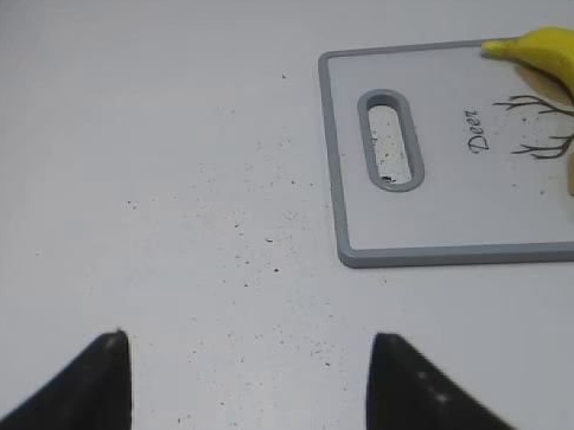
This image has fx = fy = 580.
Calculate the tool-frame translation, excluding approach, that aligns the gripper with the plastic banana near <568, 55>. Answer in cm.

Right by 24.5 cm, up by 3.5 cm

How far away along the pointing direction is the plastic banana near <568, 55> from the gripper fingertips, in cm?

36.0 cm

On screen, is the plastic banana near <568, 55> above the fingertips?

Yes

